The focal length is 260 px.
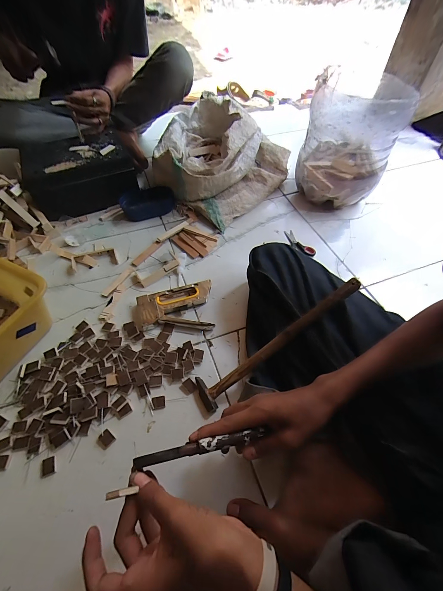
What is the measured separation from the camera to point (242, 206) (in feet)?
2.541

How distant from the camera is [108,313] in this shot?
1.919ft

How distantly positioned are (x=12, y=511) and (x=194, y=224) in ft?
2.211

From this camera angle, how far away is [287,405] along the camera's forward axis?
328mm

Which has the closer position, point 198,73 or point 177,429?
point 177,429

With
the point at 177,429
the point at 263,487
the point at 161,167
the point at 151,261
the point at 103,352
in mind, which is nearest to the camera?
the point at 263,487

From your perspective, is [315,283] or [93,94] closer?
[315,283]

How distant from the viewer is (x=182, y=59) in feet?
2.455

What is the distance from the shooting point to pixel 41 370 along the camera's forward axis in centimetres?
49.5

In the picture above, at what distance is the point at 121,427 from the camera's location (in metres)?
0.450

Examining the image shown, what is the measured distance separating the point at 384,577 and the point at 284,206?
799 millimetres

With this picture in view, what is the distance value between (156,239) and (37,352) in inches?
15.10

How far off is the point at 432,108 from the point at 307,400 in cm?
147.5

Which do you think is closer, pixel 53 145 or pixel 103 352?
pixel 103 352

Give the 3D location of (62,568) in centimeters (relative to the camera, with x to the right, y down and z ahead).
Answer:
(-20.9, 35.9, 34.7)

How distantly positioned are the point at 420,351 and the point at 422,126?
1.136 meters

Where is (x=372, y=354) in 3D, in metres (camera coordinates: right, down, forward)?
(0.206, 0.080, 0.358)

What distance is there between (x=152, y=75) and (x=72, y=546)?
3.503 feet

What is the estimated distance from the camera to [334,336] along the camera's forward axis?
0.432 meters

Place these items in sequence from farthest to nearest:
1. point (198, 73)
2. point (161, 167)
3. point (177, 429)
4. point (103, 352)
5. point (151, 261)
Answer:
point (198, 73), point (161, 167), point (151, 261), point (103, 352), point (177, 429)

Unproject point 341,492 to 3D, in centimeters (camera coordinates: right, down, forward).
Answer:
(15.7, 25.8, 34.5)

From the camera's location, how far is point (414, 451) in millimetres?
305

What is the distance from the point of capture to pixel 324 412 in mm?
320
